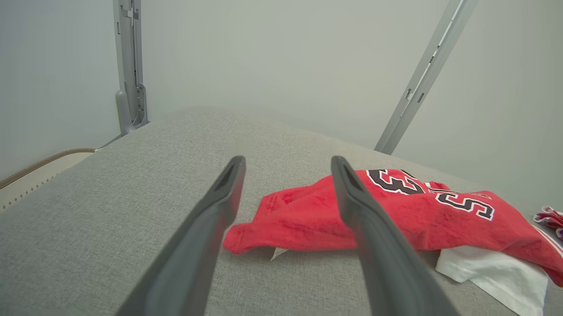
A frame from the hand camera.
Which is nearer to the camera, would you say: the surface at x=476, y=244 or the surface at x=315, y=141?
surface at x=476, y=244
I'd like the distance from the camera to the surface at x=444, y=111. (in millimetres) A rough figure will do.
745
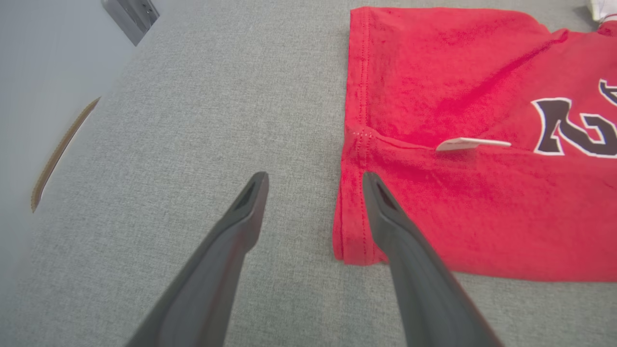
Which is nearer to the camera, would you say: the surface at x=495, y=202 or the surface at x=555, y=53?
surface at x=495, y=202
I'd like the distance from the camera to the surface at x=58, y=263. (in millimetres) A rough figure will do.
169
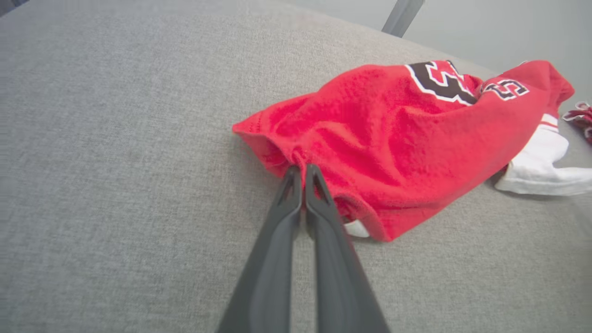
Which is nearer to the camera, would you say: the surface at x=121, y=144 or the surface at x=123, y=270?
surface at x=123, y=270
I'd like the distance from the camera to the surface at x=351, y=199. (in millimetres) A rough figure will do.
139
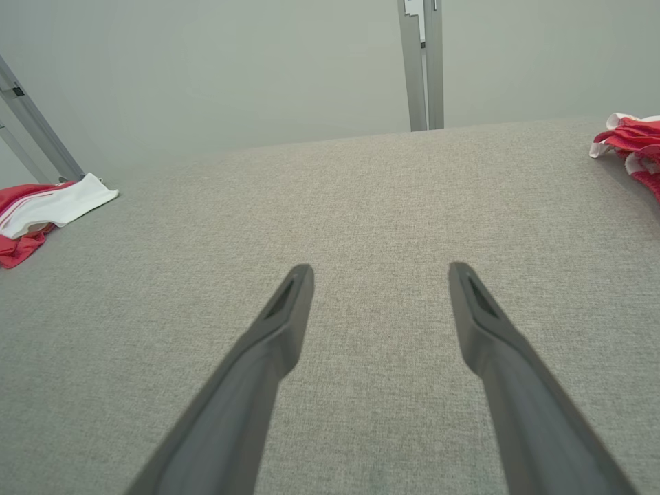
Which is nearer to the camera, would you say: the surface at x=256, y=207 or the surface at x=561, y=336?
surface at x=561, y=336
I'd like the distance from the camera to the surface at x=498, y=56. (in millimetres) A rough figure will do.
613
